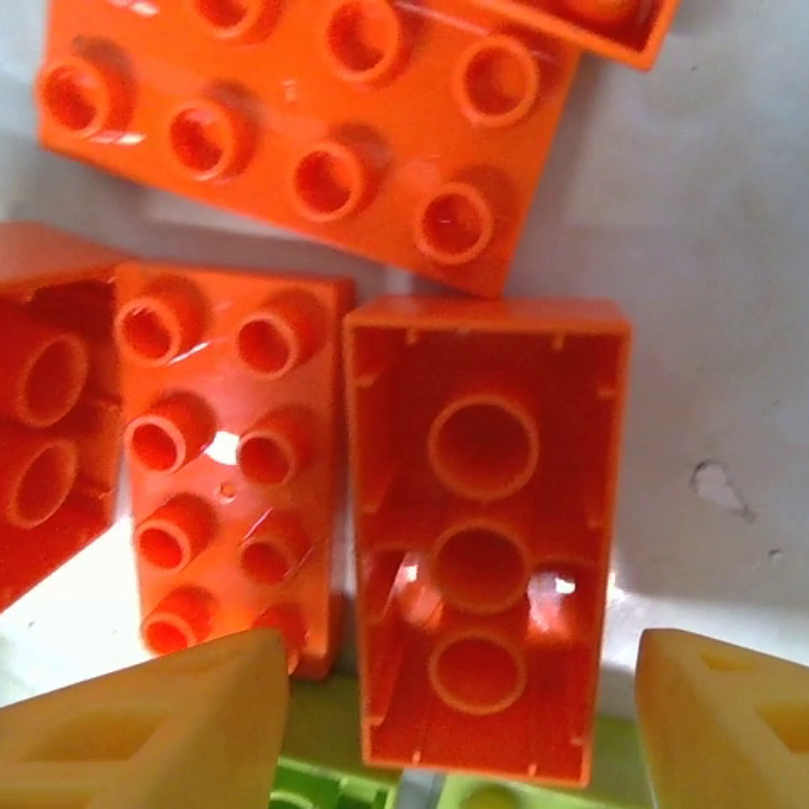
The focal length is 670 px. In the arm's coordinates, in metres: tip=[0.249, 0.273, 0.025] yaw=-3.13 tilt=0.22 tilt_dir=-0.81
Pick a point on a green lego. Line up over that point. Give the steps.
Green lego: pixel (619, 784)
Going straight down, the gripper lands at: (461, 662)
Offset right in the image ≈ 0.024 m
Offset up in the image ≈ -0.022 m
Image right, in the arm's axes = (cos(yaw), sin(yaw)) = (cos(-3.13), sin(-3.13)) = (-1.000, -0.012)
Image up, in the arm's axes = (-sin(yaw), cos(yaw)) = (0.012, -1.000)
Move = offset right × image right + offset up × image up = 0.024 × (-1.000, -0.012) + (-0.022) × (0.012, -1.000) = (-0.024, 0.022) m
New position = tip + move = (0.249, 0.273) + (-0.024, 0.022) = (0.225, 0.295) m
Length of the move = √((-0.024)² + 0.022²) = 0.033 m
Lined up to begin with (within 0.02 m)? 0.033 ≥ 0.02, so no
